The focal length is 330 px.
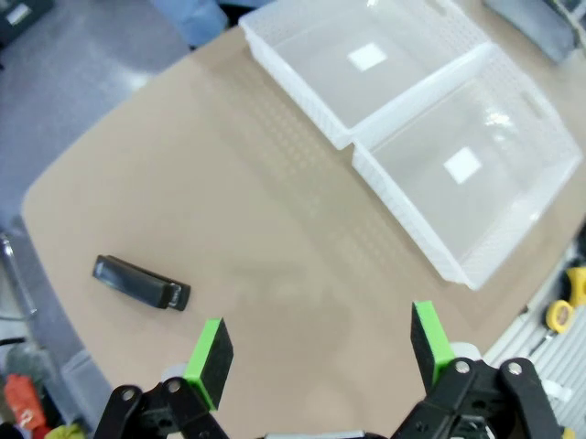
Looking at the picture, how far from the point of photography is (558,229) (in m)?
0.403

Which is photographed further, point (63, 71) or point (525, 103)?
point (63, 71)

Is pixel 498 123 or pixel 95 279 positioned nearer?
pixel 95 279

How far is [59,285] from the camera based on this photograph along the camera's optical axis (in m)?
0.373

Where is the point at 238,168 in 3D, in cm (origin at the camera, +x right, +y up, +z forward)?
(-6.9, 7.0, 40.5)

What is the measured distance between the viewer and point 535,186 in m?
0.396

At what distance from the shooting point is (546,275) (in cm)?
39.1

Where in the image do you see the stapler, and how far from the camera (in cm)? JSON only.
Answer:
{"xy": [140, 283], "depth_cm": 32.1}

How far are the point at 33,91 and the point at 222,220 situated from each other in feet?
6.629

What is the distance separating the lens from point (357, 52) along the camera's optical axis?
1.436ft

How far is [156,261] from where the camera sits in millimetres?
383

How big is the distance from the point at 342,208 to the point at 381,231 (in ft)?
0.180

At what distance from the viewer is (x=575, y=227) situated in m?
0.405

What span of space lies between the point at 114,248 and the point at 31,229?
6.38 inches

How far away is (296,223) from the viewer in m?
0.395

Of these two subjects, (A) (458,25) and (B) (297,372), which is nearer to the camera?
(B) (297,372)

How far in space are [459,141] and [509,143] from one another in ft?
0.312

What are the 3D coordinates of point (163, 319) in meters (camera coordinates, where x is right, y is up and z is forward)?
(-0.159, -0.115, 0.371)
